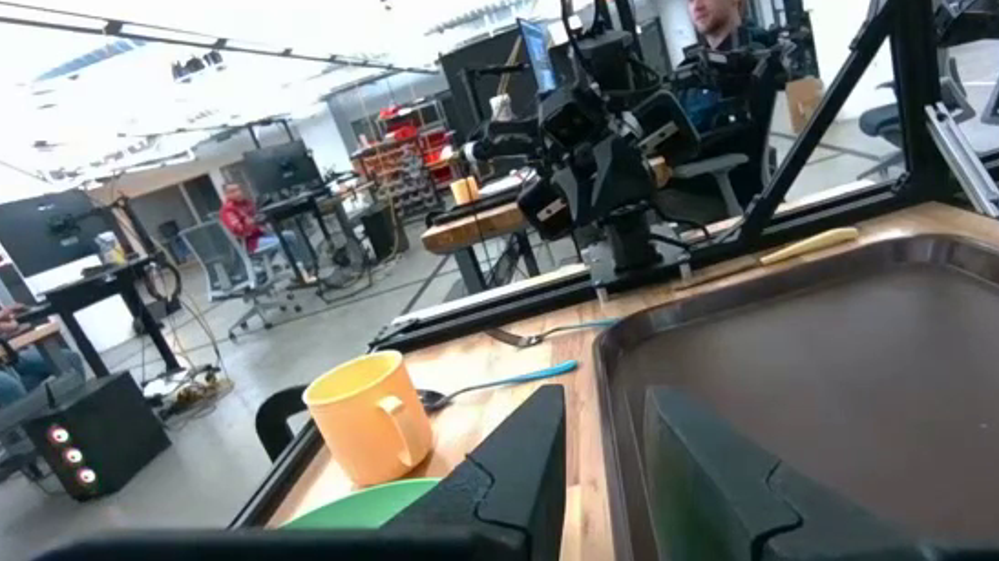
**What's the left-right separation from the fingertips to the cup at (362,401)?**
Should be 16.7 cm left.

**Suppose you drive the end effector forward by 40 cm. Would you still come up short of the cup at (362,401)? Reply YES or NO.**
NO

